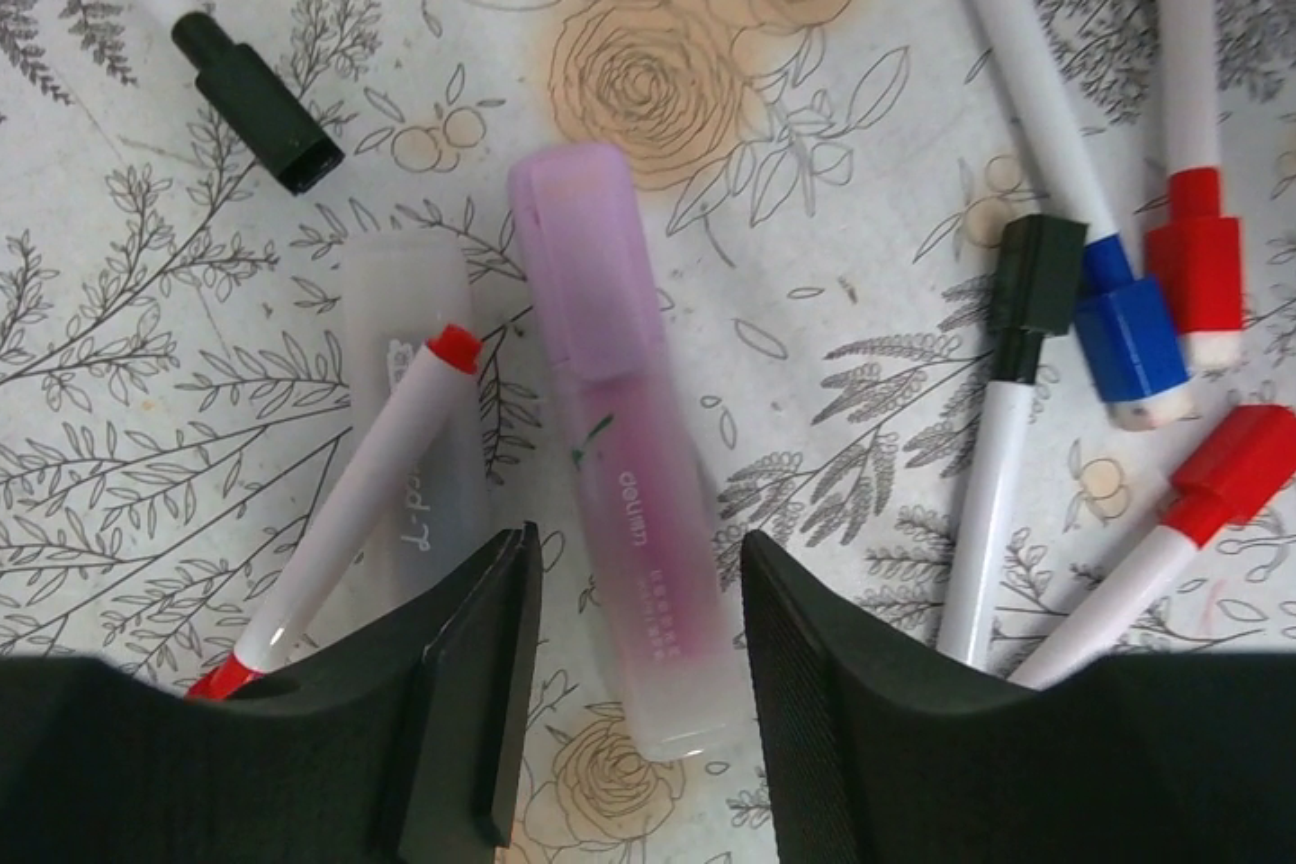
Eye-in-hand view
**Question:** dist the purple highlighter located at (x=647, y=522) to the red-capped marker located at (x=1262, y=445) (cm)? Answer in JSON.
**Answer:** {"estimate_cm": 12.7}

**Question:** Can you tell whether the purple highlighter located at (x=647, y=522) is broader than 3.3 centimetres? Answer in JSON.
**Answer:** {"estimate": false}

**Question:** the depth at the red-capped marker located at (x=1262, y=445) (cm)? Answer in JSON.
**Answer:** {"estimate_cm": 15.7}

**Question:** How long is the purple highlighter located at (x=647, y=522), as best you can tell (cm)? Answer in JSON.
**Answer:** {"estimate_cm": 11.8}

